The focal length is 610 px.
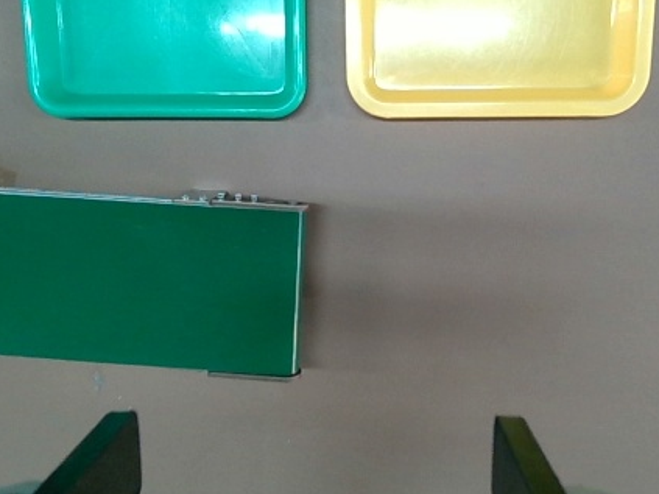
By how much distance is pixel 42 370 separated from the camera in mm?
641

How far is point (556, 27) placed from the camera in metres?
0.522

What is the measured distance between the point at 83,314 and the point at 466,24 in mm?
428

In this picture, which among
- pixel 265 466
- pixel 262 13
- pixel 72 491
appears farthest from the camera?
pixel 265 466

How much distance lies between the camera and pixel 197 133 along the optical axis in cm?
57.1

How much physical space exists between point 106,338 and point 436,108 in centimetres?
35.7

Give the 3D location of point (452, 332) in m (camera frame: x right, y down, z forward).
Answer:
(0.122, 0.084, 0.594)

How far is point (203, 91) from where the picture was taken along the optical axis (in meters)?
0.562

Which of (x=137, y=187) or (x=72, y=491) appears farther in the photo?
(x=137, y=187)

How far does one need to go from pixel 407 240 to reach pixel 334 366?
5.83 inches

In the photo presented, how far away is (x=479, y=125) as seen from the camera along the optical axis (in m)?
0.546

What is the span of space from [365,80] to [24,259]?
1.108 ft

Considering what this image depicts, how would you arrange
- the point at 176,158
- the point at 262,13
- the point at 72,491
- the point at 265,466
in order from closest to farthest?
the point at 72,491 < the point at 262,13 < the point at 176,158 < the point at 265,466

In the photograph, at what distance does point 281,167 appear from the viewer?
1.877ft

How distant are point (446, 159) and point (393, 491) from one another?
0.348 m

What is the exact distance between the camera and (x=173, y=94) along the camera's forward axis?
56.5 centimetres

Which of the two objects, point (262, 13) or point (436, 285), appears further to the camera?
point (436, 285)

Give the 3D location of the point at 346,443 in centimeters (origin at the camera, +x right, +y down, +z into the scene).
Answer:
(1.8, 20.1, 63.1)

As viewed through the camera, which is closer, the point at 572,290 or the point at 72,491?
the point at 72,491

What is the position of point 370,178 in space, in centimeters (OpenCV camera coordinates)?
(3.9, -6.5, 56.7)

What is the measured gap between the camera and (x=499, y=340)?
59.2 centimetres

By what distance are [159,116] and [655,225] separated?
0.474 m

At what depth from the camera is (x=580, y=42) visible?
52.3 cm
